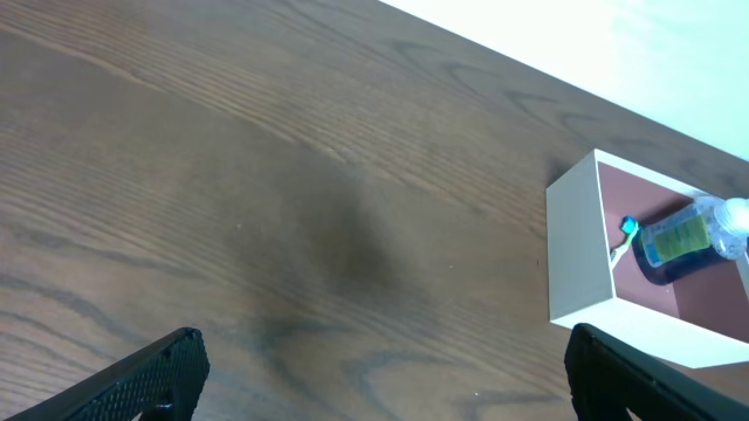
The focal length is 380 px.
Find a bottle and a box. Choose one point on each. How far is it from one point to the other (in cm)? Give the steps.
Bottle: at (695, 240), depth ~ 43.4 cm
Box: at (677, 337), depth ~ 38.4 cm
Offset across the image ~ 11.3 cm
Depth offset = 43.4 - 38.4 = 5.0 cm
Distance = sqrt(offset across the image**2 + depth offset**2) = sqrt(11.3**2 + 5.0**2) = 12.4 cm
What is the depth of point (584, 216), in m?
0.421
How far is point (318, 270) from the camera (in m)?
0.375
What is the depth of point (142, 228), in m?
0.347
